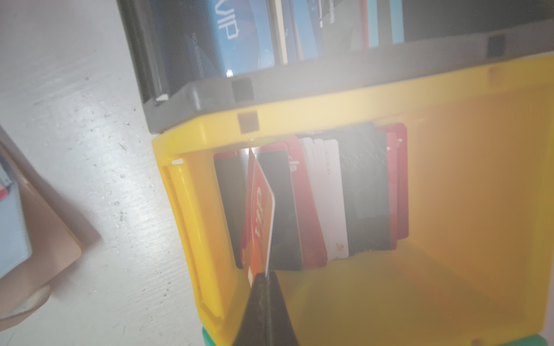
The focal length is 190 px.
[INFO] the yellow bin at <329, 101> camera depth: 6.6 centimeters.
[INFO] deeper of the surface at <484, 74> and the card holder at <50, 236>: The card holder at <50, 236>.
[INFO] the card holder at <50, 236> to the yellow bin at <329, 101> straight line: 20.8 centimeters.
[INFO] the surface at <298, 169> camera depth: 13.1 centimeters.
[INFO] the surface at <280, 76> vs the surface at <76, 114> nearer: The surface at <280, 76>.
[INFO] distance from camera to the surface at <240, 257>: 14.6 centimeters.
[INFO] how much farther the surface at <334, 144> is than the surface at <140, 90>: 2.8 centimeters.
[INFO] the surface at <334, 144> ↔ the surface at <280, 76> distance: 7.9 centimeters.
